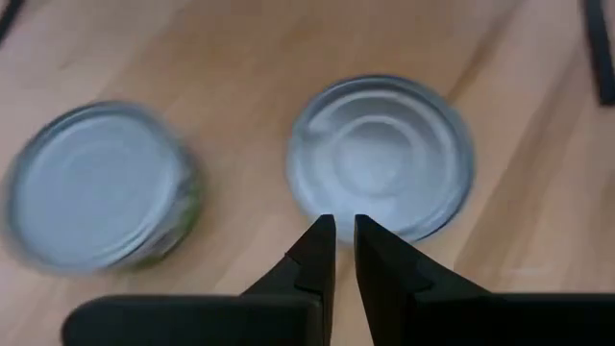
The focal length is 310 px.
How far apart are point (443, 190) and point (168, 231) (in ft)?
0.44

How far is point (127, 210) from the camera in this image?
5.85 inches

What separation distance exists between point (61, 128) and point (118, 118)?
0.03 meters

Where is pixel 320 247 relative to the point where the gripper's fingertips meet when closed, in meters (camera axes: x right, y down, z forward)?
(-0.008, -0.001, -0.032)

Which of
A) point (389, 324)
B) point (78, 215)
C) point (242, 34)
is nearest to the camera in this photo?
point (389, 324)

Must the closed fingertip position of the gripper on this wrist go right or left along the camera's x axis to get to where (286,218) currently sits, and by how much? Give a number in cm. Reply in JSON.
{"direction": "left", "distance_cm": 2.3}

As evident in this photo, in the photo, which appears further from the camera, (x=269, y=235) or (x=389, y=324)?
(x=269, y=235)

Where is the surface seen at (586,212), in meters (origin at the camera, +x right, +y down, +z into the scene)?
(0.149, 0.020, 0.166)

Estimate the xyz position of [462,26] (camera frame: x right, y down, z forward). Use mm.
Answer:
(103, -101, 209)

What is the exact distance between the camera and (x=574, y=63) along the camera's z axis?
0.20 metres

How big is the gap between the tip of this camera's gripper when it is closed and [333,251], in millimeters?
29

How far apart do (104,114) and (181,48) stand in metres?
0.08

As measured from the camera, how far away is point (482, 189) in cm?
17.2

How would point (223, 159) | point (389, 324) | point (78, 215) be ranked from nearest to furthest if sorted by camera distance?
point (389, 324), point (78, 215), point (223, 159)

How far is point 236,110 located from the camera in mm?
196

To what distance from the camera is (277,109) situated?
195mm

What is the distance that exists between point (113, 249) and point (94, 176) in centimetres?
3.8

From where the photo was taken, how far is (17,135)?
0.647 feet

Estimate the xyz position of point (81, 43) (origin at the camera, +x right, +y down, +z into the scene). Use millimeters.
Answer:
(-163, -94, 219)

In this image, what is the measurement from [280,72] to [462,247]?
0.15m

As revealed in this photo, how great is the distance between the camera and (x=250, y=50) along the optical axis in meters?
0.21

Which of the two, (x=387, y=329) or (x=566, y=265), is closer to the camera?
(x=387, y=329)

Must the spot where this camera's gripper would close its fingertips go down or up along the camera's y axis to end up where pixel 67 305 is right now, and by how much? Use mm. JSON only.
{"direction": "down", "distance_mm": 49}

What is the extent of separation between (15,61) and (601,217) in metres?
0.38

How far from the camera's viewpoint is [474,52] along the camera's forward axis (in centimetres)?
20.1

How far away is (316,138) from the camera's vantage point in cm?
15.6

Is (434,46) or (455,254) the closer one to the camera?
(455,254)
